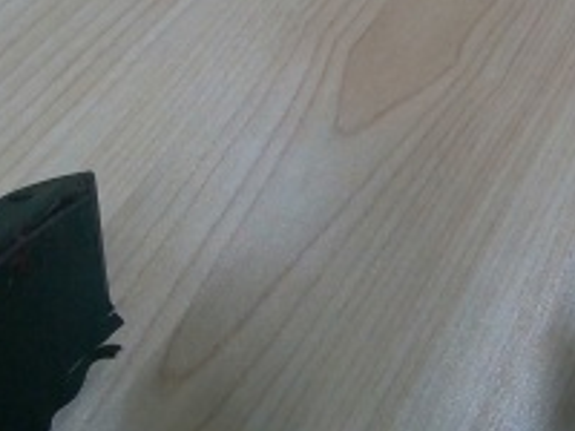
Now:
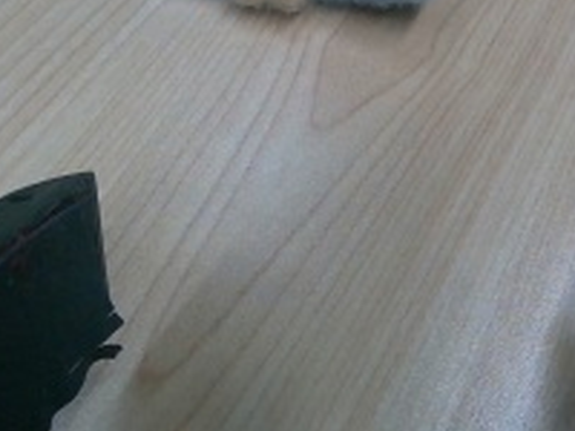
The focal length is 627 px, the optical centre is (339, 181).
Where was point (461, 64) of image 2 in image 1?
[486, 72]
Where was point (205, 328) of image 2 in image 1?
[227, 330]
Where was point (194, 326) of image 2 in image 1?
[216, 326]
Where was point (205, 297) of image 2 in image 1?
[228, 298]
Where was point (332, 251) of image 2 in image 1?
[354, 256]
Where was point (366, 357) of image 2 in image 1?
[387, 363]
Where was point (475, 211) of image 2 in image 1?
[498, 220]
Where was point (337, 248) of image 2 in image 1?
[360, 253]
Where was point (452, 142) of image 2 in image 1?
[476, 150]
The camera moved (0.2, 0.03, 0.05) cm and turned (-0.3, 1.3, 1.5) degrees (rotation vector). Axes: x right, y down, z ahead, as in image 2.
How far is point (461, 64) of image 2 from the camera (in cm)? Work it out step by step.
Same point in image 1: (486, 72)
Lens distortion: small
With the camera's turn undone = (486, 72) rotated by (0.3, -1.3, -1.5) degrees = (468, 66)
Disparity in x = 468 - 461 = 7 px, too small to triangulate
Depth ≈ 14.2 cm
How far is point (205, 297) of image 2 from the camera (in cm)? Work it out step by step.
Same point in image 1: (228, 298)
Lens distortion: small
With the camera's turn undone = (228, 298) rotated by (0.3, -1.3, -1.5) degrees = (216, 298)
Disparity in x = 216 - 205 = 11 px
Pixels from centre = 216 - 339 = -123 px
Depth = (focal length × move right - pixels from centre × move ahead) / disparity = (627 × 0.2 - (-123) × 0.05) / 11 = (125.4 - (-6.15)) / 11 = 131.55 / 11 = 12.0 cm
